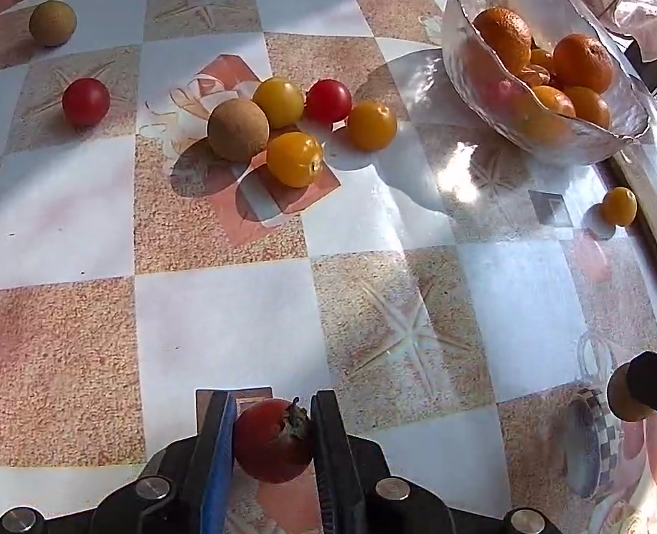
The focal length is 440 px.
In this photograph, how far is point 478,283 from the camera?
0.578ft

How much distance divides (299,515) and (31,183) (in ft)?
0.54

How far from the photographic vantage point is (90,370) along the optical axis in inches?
5.14

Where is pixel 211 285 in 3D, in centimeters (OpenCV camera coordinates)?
(-4.1, 0.6, 15.2)

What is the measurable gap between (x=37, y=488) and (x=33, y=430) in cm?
2.0

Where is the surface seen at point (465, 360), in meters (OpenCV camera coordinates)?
(0.053, 0.035, 0.161)

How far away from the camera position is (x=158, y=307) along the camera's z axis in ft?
0.47

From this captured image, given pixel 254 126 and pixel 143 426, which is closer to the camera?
pixel 143 426

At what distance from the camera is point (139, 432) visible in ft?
0.42

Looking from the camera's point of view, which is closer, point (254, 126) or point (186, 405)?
point (186, 405)

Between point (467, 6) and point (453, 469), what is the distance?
0.732 feet

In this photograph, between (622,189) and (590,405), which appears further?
(622,189)

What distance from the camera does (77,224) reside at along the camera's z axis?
150 mm

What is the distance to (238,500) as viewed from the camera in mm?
125

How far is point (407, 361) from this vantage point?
0.16 metres

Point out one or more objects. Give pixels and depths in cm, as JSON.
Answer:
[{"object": "lone red tomato", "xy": [87, 102], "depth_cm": 15.7}, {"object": "red cherry tomato", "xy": [273, 440], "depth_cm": 10.5}, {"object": "checkered cloth", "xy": [213, 317], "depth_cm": 14.8}, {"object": "lone longan", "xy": [52, 24], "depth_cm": 17.1}]

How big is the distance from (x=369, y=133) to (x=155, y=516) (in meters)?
0.16

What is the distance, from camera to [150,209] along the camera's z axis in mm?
159
